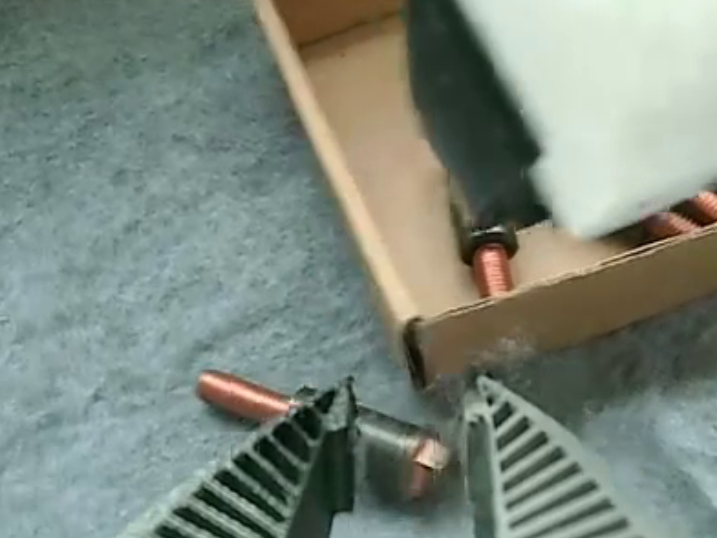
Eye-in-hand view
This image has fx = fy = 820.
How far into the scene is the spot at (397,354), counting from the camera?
23.5 cm

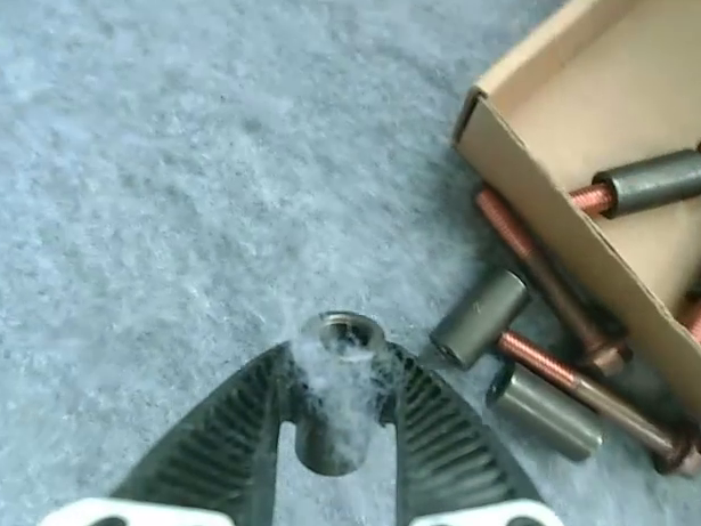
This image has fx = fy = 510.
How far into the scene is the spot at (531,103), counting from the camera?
19.4 cm

